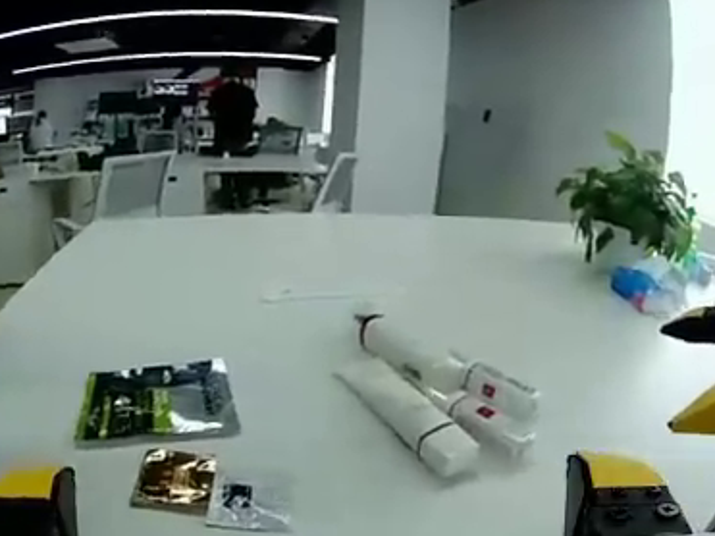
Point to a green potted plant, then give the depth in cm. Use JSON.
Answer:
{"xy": [635, 201], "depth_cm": 82.2}

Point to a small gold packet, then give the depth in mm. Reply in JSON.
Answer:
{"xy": [174, 479], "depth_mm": 272}

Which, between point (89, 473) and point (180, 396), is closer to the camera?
point (89, 473)

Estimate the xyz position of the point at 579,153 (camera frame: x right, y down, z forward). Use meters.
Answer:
(1.631, -0.833, 2.588)

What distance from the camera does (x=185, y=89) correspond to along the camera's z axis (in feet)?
15.373

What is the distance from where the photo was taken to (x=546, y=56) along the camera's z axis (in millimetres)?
2742

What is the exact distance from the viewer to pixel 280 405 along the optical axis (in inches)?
15.16

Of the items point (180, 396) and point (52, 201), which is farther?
point (52, 201)

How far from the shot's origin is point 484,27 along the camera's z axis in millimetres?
3365

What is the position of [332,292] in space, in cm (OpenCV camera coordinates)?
(-4.1, 4.0, 67.3)

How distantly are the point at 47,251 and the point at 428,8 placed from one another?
338.2 cm

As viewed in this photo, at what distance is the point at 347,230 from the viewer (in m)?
1.056

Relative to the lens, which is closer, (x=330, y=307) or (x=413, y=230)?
(x=330, y=307)

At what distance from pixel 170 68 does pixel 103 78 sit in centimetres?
100.5

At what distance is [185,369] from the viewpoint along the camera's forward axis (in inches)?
16.33

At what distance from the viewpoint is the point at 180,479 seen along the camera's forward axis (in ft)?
0.898

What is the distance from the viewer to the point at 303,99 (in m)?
5.470

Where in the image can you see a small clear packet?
[251, 500]

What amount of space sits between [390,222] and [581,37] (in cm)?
257.0

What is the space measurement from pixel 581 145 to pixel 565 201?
0.438 m

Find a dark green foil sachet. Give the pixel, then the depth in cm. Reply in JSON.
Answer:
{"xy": [157, 400], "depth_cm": 35.8}
